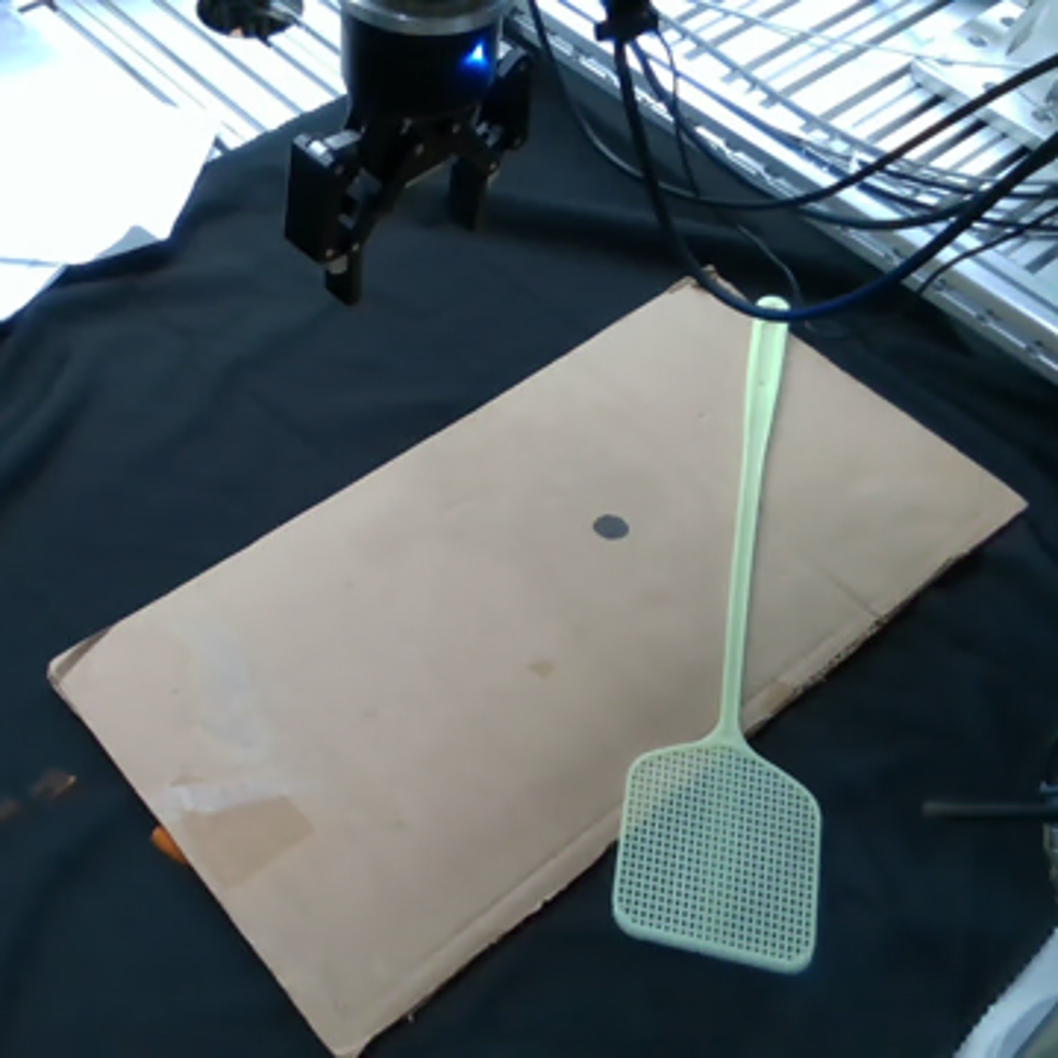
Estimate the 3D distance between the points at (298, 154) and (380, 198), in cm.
4.9
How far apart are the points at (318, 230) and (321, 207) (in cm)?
1.3
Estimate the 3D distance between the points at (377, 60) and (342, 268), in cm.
11.8
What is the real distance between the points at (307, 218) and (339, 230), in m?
0.017
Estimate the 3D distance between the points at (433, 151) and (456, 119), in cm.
2.2
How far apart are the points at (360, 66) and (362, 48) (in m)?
0.010
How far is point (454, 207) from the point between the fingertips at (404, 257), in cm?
4.4
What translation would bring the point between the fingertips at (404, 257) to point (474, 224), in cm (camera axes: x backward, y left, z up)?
-0.7, -3.9, 1.9
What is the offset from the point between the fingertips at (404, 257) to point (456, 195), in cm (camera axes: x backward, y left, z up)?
-0.6, -3.0, 3.5
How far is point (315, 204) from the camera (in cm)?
65.7
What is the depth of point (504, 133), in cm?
72.6
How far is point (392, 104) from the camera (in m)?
0.633
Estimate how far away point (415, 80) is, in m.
0.621
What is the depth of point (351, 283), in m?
0.713
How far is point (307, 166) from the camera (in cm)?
64.9
